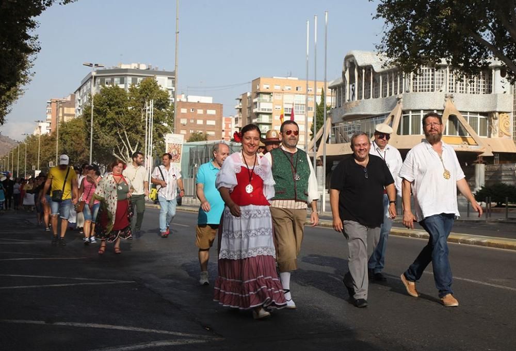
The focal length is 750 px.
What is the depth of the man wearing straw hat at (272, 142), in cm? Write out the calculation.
Edges: (269, 129), (269, 151)
Actual span ≈ 25.0 cm
Span in pixels = 151 - 129 = 22 px
Distance = focal length · actual span / span in pixels = 750 · 25.0 / 22 = 852.3 cm
